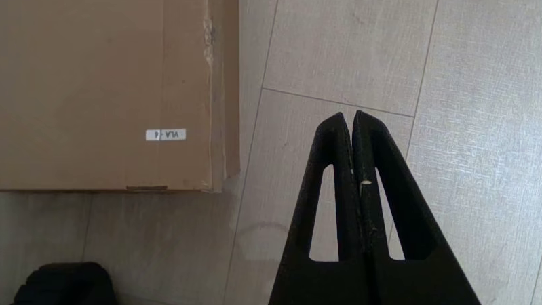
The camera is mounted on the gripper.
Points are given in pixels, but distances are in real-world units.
Length of the straight line joining the spot at [327, 226] and the spot at [186, 26]? ~0.312 m.
What's the depth of the spot at [177, 5] in this frame? ~0.448 m.
What's the camera's distance to the spot at [186, 26]? ~0.446 m.
What's the z-distance of the spot at [195, 149] from the camera? ~0.444 m.
Tell me the distance from the viewpoint to the spot at [327, 226]. ~0.587 m.
